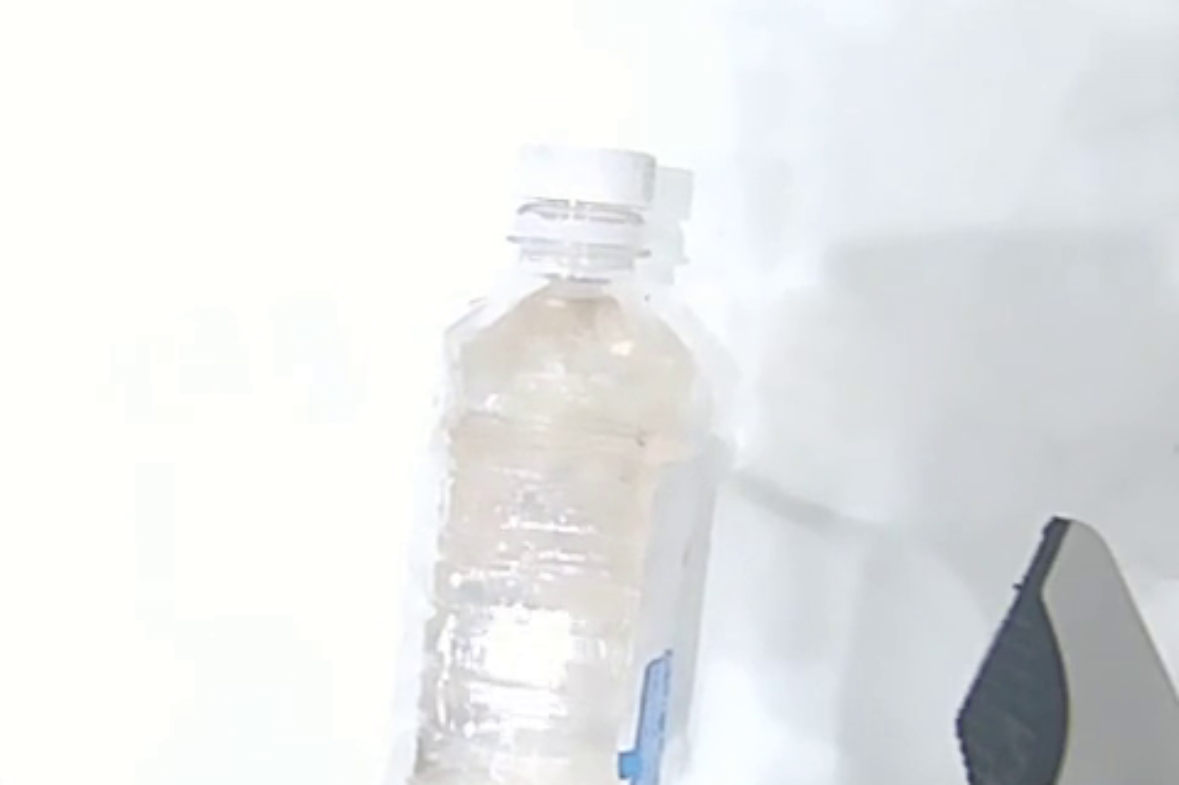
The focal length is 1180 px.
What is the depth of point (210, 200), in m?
0.314
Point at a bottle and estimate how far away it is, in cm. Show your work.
Position in the image: (572, 449)
Edges: (435, 536), (701, 569)
Size in pixels = √((701 - 435)² + (569 - 536)²) = 268 px
Actual size ≈ 6.5 cm
Distance = focal length × actual size / size in pixels = 1180 × 6.5 / 268 = 28.6 cm
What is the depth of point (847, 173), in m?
0.274
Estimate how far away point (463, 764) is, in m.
0.281
